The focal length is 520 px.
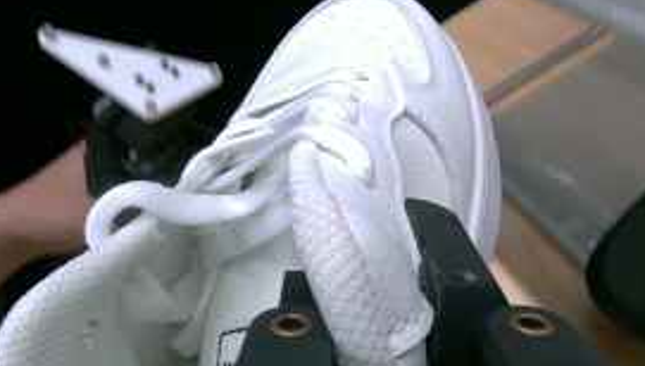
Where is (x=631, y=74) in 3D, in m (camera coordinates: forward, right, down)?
(0.417, 0.252, -0.088)

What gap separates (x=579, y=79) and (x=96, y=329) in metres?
0.444

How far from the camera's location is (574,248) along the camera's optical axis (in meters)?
0.334

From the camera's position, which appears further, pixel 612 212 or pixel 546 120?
pixel 546 120

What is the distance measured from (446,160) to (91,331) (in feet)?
0.329

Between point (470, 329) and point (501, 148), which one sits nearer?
point (470, 329)

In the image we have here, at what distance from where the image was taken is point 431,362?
0.075 meters

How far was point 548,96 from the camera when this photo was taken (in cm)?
43.7

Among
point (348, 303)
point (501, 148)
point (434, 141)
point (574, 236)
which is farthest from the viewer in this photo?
point (501, 148)

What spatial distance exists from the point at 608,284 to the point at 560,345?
25.4cm

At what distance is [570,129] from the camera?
0.404 metres

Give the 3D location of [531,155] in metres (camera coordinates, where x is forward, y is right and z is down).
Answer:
(0.401, 0.164, -0.021)

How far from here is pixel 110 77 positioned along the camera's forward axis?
0.933ft

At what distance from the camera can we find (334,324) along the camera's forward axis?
7.2 centimetres

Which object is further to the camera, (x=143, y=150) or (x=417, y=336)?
(x=143, y=150)

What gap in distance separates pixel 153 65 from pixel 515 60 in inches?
13.35

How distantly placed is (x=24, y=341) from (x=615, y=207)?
35.9 centimetres

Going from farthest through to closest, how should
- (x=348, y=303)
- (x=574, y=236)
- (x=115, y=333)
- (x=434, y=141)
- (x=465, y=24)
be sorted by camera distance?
1. (x=465, y=24)
2. (x=574, y=236)
3. (x=434, y=141)
4. (x=115, y=333)
5. (x=348, y=303)

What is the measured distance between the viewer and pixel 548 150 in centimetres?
39.8

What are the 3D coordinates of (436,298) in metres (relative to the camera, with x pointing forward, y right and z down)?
(0.078, 0.017, 0.018)

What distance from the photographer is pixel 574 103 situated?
420 millimetres

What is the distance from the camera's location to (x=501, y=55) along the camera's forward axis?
0.501 metres

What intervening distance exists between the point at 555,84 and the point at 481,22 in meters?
0.140
